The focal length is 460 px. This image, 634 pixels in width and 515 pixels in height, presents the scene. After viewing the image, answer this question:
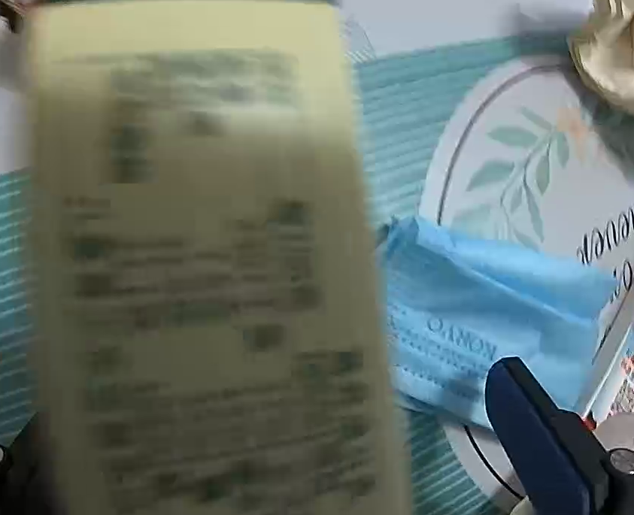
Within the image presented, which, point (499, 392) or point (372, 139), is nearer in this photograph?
point (499, 392)

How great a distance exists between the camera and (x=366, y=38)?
141 mm

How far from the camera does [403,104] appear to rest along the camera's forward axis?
140 millimetres

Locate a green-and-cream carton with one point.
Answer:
[212, 252]

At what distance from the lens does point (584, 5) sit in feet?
0.578

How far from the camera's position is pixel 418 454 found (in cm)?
12.3

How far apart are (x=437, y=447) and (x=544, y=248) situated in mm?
74

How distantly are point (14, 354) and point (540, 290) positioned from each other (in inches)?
5.68

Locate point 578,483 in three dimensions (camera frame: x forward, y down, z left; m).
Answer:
(0.065, 0.040, -0.046)

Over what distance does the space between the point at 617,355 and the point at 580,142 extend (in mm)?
82

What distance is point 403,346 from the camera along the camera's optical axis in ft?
0.376

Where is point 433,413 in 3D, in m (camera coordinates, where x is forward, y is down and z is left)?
(0.123, 0.044, -0.033)

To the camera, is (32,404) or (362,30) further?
(362,30)

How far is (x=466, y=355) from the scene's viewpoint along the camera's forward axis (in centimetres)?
11.8

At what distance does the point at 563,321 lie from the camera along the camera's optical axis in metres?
0.119

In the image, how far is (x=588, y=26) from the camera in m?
0.145

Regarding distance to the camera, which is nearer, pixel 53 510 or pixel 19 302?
pixel 53 510

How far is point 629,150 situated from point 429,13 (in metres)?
0.105
